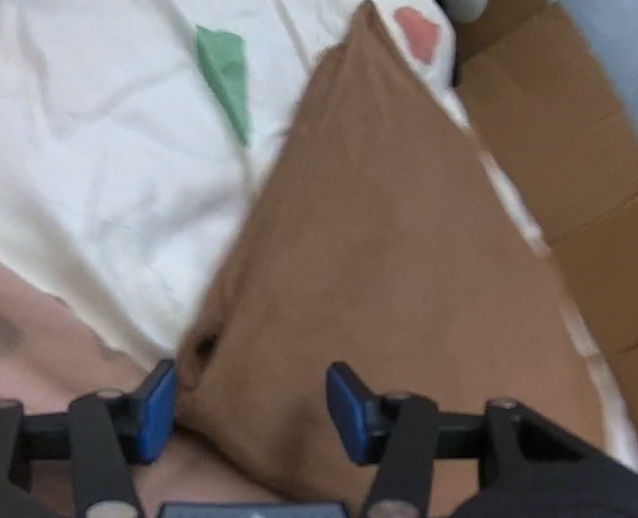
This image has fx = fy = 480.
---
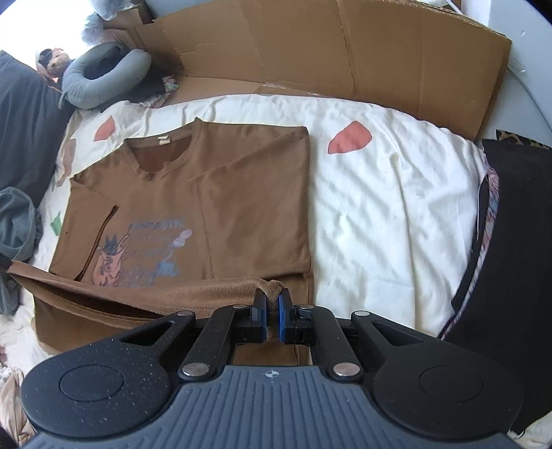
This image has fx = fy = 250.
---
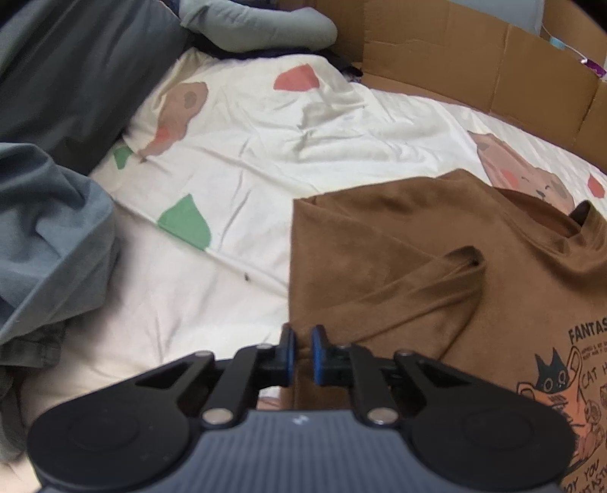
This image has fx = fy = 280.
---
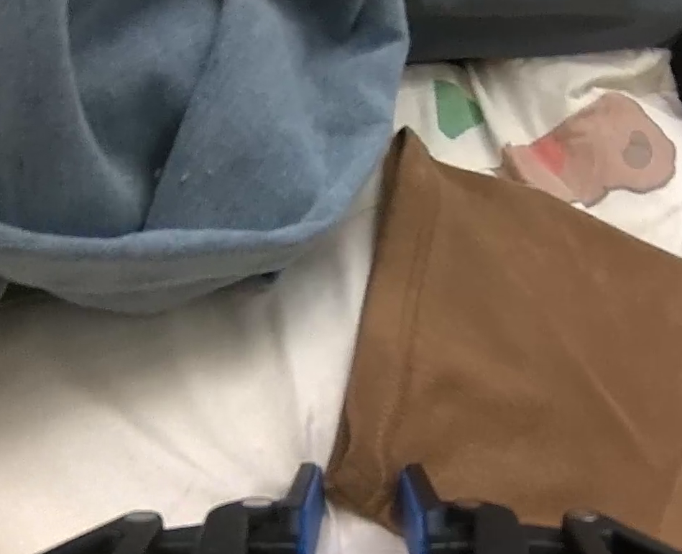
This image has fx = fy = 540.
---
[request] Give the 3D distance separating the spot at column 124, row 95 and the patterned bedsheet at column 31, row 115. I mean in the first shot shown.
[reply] 0.043m
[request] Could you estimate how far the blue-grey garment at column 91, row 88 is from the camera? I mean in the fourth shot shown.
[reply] 0.114m
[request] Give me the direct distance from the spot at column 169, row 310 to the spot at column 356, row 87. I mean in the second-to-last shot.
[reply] 0.393m
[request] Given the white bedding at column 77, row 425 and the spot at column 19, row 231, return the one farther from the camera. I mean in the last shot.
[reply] The white bedding at column 77, row 425
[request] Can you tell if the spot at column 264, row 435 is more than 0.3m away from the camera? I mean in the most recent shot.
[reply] Nope
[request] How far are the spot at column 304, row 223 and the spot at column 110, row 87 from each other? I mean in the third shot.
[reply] 0.339m
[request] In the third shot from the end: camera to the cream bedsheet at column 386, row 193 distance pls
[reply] 0.298m
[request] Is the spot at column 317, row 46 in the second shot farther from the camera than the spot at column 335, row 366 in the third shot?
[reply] Yep
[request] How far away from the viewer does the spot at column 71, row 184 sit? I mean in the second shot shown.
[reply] 0.464m
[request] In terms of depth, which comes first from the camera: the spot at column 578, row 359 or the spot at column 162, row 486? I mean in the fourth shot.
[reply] The spot at column 162, row 486
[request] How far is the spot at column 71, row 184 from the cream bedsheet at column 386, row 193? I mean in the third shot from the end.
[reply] 0.644m
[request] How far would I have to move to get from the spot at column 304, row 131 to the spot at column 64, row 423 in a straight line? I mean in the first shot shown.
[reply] 0.192m
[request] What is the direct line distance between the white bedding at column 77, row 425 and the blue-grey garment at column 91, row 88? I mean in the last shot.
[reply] 0.087m
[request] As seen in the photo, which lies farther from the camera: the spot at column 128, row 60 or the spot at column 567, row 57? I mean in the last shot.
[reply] The spot at column 567, row 57
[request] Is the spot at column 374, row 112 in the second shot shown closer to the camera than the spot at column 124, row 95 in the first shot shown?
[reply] Nope
